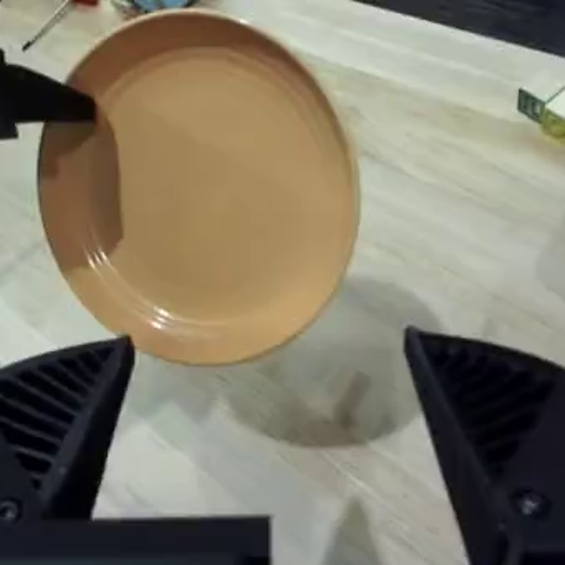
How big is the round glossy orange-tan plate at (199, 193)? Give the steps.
Physical size ≈ 17.3 cm
Opposite edges: (117, 31), (274, 345)
Size in pixels = √((274 - 117)² + (345 - 31)²) = 351 px
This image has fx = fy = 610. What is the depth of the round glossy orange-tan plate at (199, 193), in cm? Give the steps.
Distance = focal length · physical size / size in pixels = 610 · 17.3 / 351 = 30.1 cm
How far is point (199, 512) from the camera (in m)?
0.474
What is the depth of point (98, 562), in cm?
10.1
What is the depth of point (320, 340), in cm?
51.0
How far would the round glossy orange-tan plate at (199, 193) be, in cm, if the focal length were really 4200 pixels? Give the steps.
Distance = focal length · physical size / size in pixels = 4200 · 17.3 / 351 = 207.0 cm
